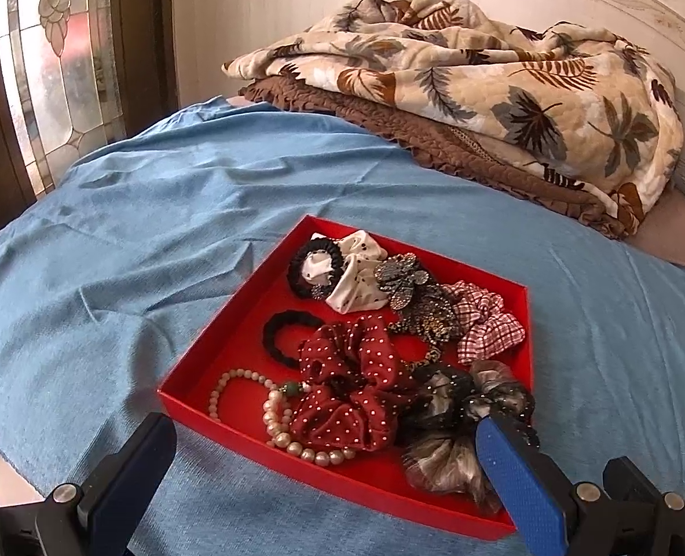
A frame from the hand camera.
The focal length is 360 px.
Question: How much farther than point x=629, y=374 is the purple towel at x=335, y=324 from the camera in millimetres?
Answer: I don't see any purple towel in this image.

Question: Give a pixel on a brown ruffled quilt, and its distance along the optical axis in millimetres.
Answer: x=435, y=144, 603 mm

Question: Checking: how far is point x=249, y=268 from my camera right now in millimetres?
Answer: The depth of point x=249, y=268 is 339 mm.

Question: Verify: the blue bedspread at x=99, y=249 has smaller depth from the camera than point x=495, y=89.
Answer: Yep.

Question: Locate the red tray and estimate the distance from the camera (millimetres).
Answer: x=226, y=330, 261 mm

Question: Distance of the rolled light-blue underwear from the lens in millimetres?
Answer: I don't see a rolled light-blue underwear.

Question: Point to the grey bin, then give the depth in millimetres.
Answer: The camera can't see the grey bin from here.

